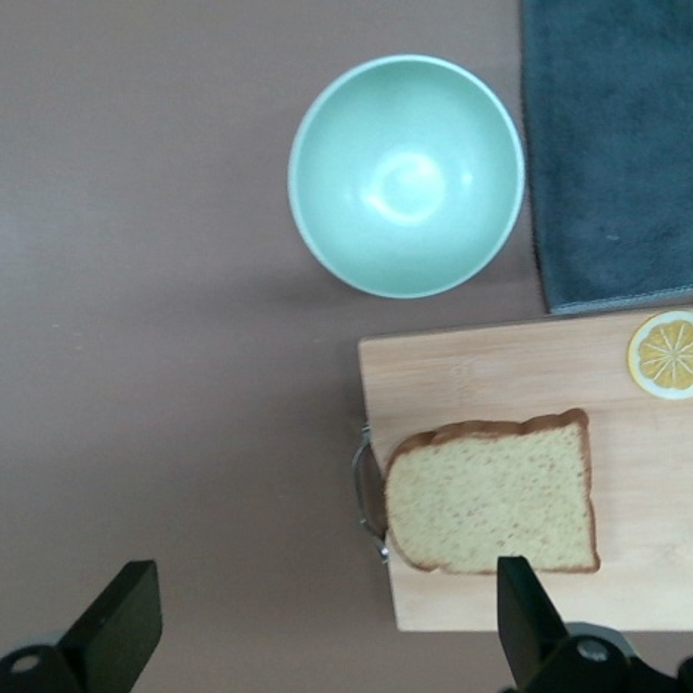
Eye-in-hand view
Suppose another picture is butted against this photo's left edge. Is the cutting board at 662,452 nearer that shared border than the opposite edge?
Answer:
no
To move the grey cloth at 633,82 toward the frame edge it is already nearest, should the wrist yaw left or right?
Answer:
left
